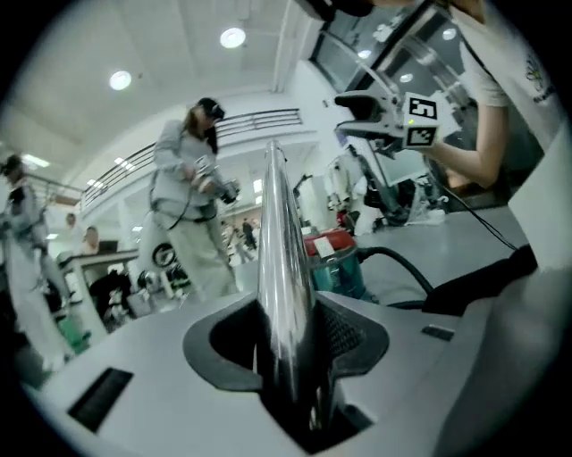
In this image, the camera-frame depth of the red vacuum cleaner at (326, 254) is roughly 0.5 m.
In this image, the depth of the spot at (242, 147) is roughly 2.8 m.
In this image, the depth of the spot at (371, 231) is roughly 2.0 m.
